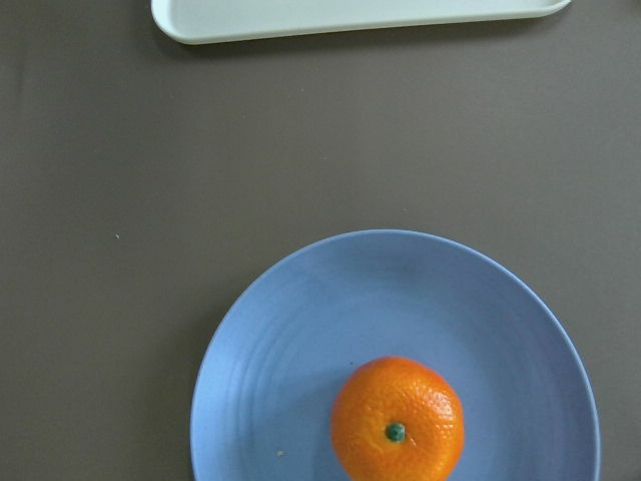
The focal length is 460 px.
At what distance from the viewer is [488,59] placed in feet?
1.050

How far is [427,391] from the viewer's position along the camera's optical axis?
244 mm

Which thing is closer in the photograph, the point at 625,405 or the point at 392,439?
the point at 392,439

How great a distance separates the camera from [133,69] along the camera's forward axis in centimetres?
35.2

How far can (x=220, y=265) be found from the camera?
0.316 m

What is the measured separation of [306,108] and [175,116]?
9.8 cm

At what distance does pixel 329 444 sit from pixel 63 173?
26.9cm

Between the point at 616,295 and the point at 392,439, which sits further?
the point at 616,295

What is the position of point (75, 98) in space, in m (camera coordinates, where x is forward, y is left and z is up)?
(0.354, 0.188, 0.107)

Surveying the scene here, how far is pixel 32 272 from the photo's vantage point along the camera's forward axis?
33.1 cm

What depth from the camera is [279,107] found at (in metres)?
0.332

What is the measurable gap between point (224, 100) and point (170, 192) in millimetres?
78

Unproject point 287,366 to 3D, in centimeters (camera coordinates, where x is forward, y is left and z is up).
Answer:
(29.2, 2.1, -8.0)

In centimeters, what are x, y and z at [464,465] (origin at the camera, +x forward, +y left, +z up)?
(27.2, -8.4, -13.3)

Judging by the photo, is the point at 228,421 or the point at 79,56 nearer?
the point at 228,421

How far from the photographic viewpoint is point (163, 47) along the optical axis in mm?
352

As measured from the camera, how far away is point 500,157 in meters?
0.307

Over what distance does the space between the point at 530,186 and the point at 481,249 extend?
0.172ft

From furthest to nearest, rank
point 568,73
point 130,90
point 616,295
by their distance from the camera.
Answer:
point 130,90, point 568,73, point 616,295

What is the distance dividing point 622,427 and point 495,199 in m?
0.153

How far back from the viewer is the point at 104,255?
1.074 feet

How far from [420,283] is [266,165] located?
0.132 metres

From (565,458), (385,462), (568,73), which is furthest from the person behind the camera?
(568,73)
